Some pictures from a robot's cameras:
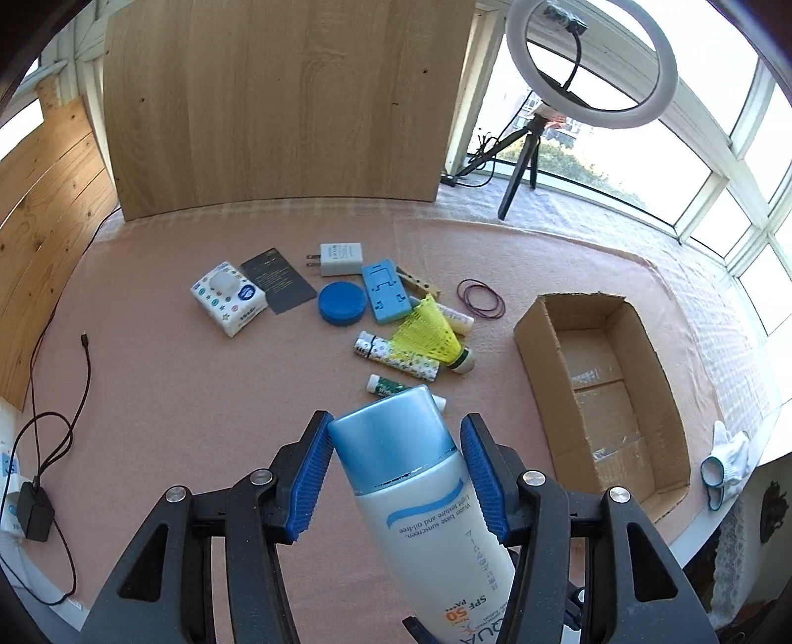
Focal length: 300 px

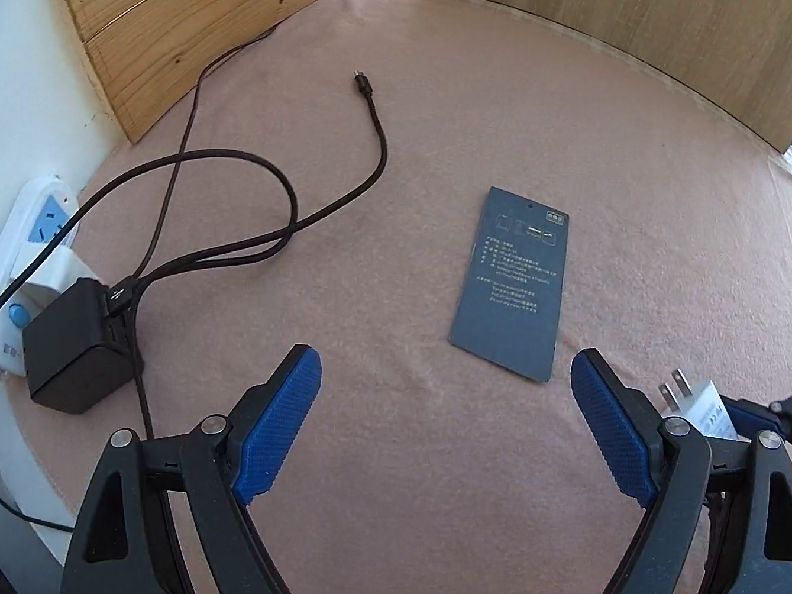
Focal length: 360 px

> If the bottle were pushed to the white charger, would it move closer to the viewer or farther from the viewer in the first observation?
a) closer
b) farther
b
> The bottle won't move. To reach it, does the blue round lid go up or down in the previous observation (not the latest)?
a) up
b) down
b
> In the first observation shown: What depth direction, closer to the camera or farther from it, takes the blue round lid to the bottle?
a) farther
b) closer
b
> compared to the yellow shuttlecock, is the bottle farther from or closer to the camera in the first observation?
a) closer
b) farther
a
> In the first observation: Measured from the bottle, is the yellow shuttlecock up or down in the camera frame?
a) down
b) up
b
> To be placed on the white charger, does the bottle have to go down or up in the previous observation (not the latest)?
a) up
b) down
a
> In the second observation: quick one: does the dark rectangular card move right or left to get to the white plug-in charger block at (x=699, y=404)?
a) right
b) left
a
